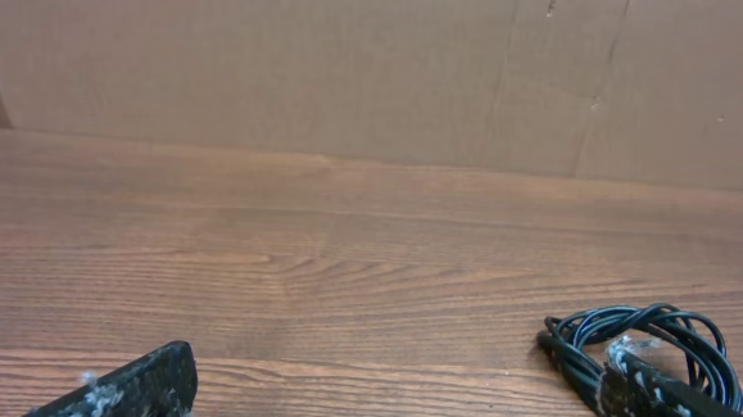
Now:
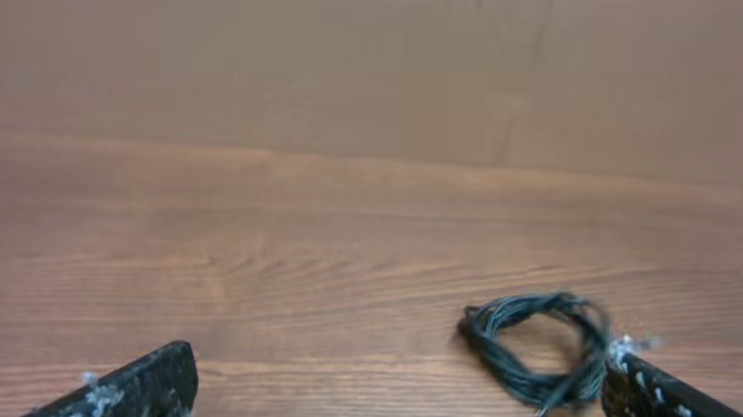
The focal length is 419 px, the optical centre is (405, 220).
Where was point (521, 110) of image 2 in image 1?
[594, 116]
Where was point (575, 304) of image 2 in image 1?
[679, 318]
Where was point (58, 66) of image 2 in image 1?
[139, 74]
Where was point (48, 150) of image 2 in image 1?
[124, 153]
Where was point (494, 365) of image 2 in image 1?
[584, 384]
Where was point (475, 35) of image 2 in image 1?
[546, 35]
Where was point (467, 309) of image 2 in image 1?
[548, 321]
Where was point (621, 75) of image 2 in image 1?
[709, 76]
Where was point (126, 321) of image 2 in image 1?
[185, 314]
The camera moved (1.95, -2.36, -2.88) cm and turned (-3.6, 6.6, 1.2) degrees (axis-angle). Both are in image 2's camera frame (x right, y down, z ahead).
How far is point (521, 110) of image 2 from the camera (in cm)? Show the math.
In image 1: (594, 116)
Lens distortion: small
With the camera's turn undone = (594, 116) rotated by (3.6, -6.6, -1.2) degrees = (539, 89)
Disparity in y = 89 − 110 = -21 px
Pixels from centre = 89 − 220 = -131 px
Depth = (focal length × move down − pixels from centre × move ahead) / disparity = (419 × (-2.36) − (-131) × (-2.88)) / (-21) = (-988.84 − 377.28) / (-21) = -1366.12 / (-21) = 65.1 cm
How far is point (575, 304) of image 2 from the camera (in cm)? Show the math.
In image 1: (679, 318)
Lens distortion: small
With the camera's turn undone = (679, 318) rotated by (3.6, -6.6, -1.2) degrees = (614, 280)
Disparity in x = 614 − 575 = 39 px
Pixels from centre = 614 − 405 = 209 px
Depth = (focal length × move right − pixels from centre × move ahead) / disparity = (419 × 1.95 − 209 × (-2.88)) / 39 = (817.05 − (-601.92)) / 39 = 1418.97 / 39 = 36.4 cm
